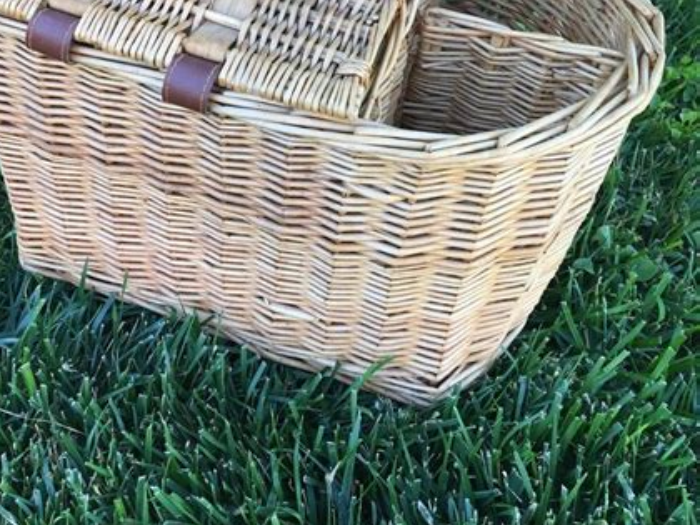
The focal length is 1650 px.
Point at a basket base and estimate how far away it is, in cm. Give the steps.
Pixel: (300, 360)
Edges: (20, 260), (470, 385)
Size in pixels = √((470 - 20)² + (385 - 260)²) = 467 px
Physical size ≈ 30.0 cm
Distance from the camera = focal length · physical size / size in pixels = 1650 · 30.0 / 467 = 106.0 cm
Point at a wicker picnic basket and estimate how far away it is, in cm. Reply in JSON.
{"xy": [294, 69], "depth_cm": 93.4}
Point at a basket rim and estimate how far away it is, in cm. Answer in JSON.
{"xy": [439, 145], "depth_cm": 91.3}
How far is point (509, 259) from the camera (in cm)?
99.8
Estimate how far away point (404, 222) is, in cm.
95.3
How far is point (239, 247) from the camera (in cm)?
102.3
